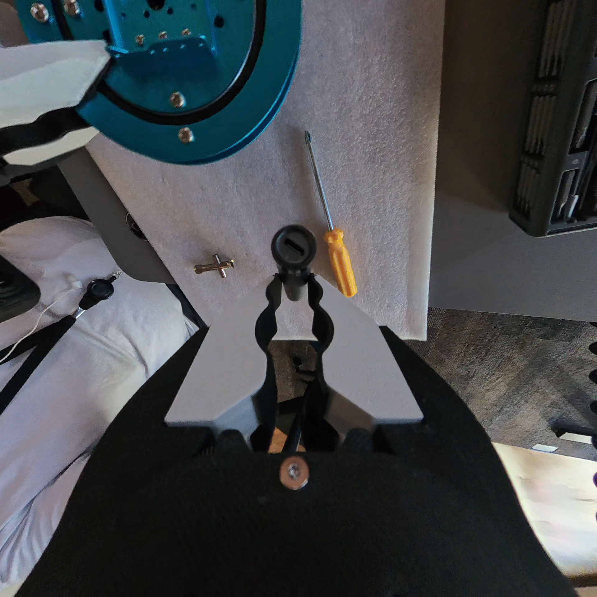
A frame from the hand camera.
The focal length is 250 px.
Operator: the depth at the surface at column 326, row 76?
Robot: About 16.0 cm.
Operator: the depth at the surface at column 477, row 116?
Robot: About 15.9 cm.
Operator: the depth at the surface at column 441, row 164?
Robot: About 17.9 cm.
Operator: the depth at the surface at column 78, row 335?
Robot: About 35.5 cm.
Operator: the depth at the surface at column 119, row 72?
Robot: About 11.4 cm.
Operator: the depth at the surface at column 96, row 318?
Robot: About 36.9 cm.
